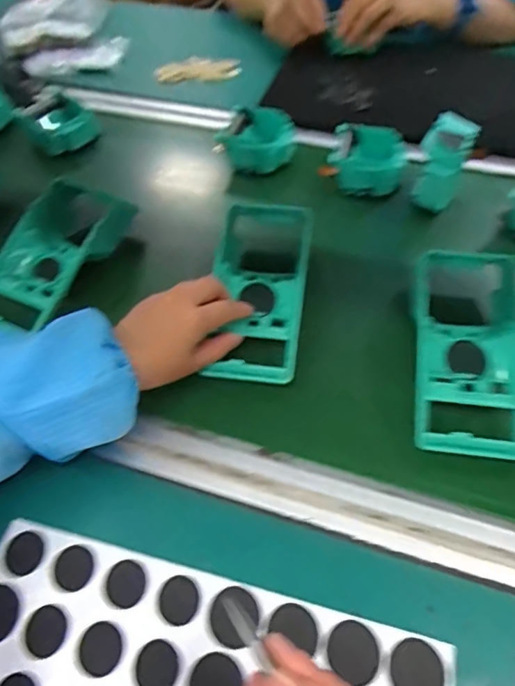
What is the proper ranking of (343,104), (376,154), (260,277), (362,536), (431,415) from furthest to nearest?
(343,104)
(376,154)
(260,277)
(431,415)
(362,536)

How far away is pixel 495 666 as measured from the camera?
292 millimetres

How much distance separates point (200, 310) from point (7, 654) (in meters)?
0.258

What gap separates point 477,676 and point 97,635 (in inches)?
9.00

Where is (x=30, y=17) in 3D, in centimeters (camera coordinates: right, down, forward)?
(-33.4, -48.1, 74.0)

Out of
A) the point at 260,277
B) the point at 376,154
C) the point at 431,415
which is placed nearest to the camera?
the point at 431,415

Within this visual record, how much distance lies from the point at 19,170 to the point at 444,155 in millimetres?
491

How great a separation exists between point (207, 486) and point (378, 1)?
0.649 metres

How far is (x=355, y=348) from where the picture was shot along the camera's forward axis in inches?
18.42

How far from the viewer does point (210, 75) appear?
0.704m

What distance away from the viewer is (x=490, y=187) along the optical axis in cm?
53.1

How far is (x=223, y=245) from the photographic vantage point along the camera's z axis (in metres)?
0.455

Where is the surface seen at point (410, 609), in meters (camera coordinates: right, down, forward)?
(0.097, 0.170, 0.318)

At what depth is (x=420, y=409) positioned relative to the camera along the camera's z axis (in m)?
0.388

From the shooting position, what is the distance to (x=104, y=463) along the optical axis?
378 mm

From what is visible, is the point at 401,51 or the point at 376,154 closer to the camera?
the point at 376,154

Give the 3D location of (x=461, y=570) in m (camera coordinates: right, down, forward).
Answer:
(0.135, 0.151, 0.332)

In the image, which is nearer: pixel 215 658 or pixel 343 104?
pixel 215 658

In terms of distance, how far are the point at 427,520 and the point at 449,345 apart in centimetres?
14.4

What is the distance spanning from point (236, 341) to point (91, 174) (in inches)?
14.95

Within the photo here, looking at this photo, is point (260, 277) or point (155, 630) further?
point (260, 277)

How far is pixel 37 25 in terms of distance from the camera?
752mm

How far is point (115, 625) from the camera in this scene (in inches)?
12.52
